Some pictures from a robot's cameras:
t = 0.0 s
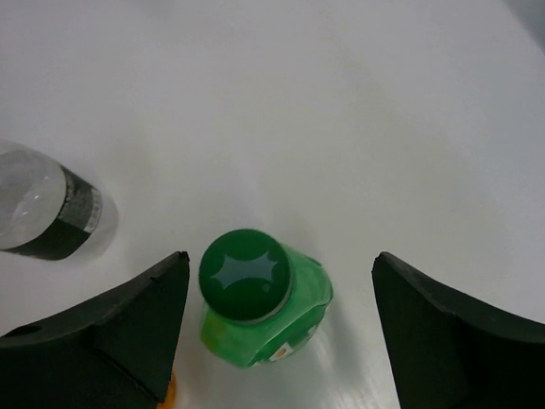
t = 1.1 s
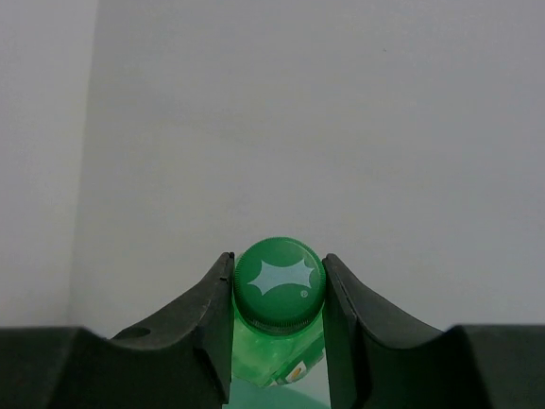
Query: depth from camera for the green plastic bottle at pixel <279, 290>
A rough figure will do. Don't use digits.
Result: Twelve centimetres
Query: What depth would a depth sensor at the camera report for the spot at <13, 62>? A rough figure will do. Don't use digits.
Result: Seventy-two centimetres
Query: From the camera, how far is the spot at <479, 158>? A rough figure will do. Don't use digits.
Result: Thirty-eight centimetres
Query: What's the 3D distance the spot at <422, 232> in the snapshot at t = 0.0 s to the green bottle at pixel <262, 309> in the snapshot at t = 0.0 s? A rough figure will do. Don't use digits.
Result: Twenty centimetres
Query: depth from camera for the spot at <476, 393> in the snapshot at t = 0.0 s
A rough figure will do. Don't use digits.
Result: Seven centimetres
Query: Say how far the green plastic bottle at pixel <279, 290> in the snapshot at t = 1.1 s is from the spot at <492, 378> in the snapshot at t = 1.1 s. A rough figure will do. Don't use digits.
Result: Nine centimetres
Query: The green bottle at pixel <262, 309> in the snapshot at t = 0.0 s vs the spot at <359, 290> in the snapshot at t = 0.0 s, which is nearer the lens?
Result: The green bottle at pixel <262, 309> in the snapshot at t = 0.0 s
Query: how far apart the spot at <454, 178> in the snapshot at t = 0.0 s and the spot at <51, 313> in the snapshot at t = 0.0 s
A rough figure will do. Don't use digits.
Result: Thirty-two centimetres
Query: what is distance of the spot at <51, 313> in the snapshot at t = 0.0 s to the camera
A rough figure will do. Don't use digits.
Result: Twenty-seven centimetres
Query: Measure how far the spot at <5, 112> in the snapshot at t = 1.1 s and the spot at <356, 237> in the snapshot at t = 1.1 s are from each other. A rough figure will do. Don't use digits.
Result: Seventy-one centimetres
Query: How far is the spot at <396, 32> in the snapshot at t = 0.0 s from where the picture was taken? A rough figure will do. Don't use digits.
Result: Thirty-four centimetres
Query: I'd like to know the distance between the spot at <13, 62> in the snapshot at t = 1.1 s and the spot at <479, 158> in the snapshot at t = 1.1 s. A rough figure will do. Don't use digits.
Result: Eighty-two centimetres
